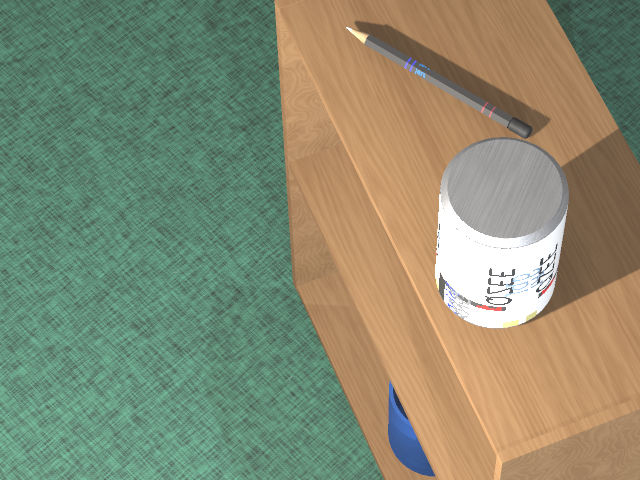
From the viewpoint of this photo, the can at pixel (500, 231) is 1.23 metres away.
From the viewpoint of this photo, the pencil at pixel (444, 84) is 1.39 metres away.
From the viewpoint of this photo, the point at (485, 198) is 1.24 metres away.
From the viewpoint of this photo, the point at (580, 333) is 1.32 metres away.
